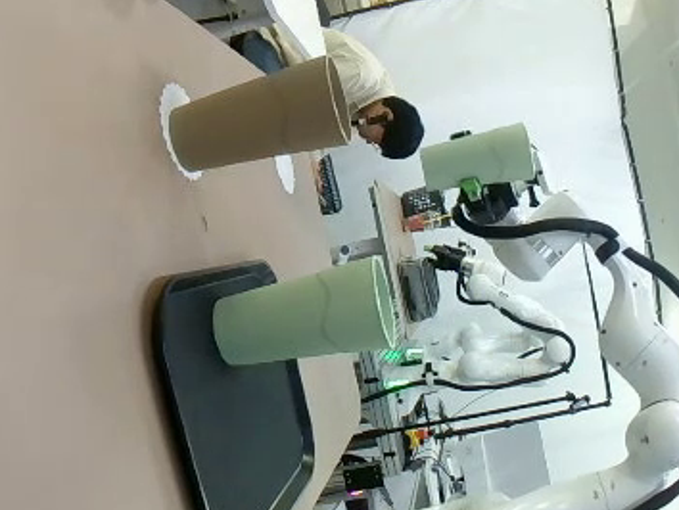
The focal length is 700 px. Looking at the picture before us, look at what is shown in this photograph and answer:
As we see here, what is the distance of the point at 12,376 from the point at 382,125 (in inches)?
92.83

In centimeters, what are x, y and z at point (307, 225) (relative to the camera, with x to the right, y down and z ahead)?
(-5.0, -4.8, 110.0)

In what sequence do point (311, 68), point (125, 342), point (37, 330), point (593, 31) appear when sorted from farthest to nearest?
1. point (593, 31)
2. point (311, 68)
3. point (125, 342)
4. point (37, 330)

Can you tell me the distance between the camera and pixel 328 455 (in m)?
0.939

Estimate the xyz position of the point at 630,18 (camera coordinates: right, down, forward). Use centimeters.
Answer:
(202.2, -174.0, 447.4)

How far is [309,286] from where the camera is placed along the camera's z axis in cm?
61.6

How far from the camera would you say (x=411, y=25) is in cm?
352.9

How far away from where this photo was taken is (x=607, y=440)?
3.615 metres

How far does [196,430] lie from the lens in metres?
0.546

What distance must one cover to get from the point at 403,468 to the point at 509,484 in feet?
1.516

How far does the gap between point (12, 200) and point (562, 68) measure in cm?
358.1

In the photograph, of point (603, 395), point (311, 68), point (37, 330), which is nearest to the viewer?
point (37, 330)

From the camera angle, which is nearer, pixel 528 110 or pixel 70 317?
pixel 70 317

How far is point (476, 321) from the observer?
3.041m

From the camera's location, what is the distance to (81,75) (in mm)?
487

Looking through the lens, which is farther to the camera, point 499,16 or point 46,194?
point 499,16

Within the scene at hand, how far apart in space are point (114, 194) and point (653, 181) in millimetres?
4201

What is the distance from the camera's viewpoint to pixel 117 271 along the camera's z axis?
0.488 metres

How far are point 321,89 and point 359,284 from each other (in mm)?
172

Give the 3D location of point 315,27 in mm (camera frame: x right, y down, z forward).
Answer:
(-67, -586, 1730)

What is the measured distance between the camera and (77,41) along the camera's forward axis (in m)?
0.487

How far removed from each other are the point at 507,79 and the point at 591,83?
1.554 ft

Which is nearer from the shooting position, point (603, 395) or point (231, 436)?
point (231, 436)
